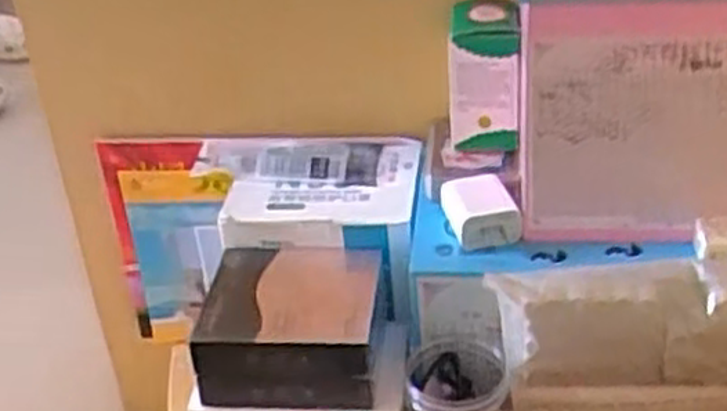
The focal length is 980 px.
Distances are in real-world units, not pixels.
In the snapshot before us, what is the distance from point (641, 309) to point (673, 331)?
0.03 m

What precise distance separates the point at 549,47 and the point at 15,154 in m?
1.12

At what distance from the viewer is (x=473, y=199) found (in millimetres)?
687

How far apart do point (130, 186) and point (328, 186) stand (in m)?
0.18

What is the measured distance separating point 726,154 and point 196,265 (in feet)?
1.50

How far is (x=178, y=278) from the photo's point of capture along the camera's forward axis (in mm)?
862

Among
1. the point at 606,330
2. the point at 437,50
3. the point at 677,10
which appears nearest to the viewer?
the point at 677,10

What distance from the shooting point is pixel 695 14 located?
0.56 m

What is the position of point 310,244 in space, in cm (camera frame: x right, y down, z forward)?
(-3.9, 2.8, 72.1)

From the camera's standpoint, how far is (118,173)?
813mm

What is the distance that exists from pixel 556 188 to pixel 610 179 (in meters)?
0.04

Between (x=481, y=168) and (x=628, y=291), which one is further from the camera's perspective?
(x=481, y=168)

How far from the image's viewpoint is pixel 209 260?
845 millimetres

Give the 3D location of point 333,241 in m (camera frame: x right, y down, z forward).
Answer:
(-0.022, 0.026, 0.719)

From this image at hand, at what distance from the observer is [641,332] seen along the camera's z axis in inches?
24.39

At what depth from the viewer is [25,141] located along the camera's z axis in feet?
4.93

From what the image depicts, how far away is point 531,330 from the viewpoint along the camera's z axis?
0.62 meters

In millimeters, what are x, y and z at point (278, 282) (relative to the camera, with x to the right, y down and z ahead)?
(-61, 56, 712)

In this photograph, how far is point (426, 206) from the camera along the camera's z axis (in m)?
0.70

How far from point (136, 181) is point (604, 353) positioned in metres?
0.41

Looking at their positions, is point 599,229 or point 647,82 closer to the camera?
point 647,82

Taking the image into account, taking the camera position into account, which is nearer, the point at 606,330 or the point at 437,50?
the point at 606,330

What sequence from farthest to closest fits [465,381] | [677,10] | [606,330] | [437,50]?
[437,50] → [465,381] → [606,330] → [677,10]
